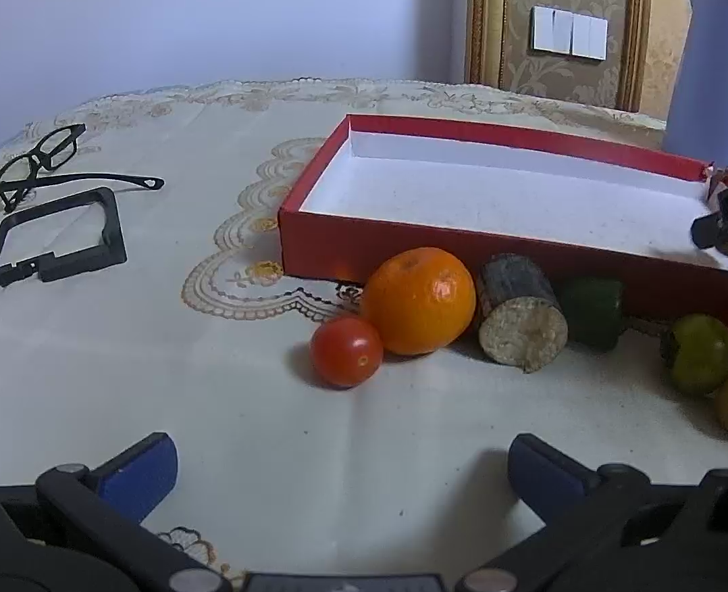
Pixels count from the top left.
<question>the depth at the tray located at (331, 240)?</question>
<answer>That's 22.4 centimeters.</answer>
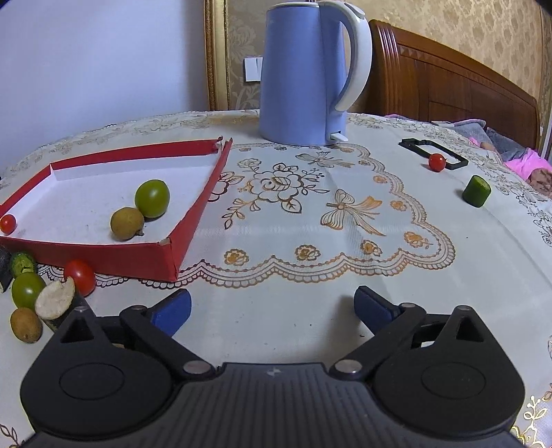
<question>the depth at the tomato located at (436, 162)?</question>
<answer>That's 31.1 centimeters.</answer>
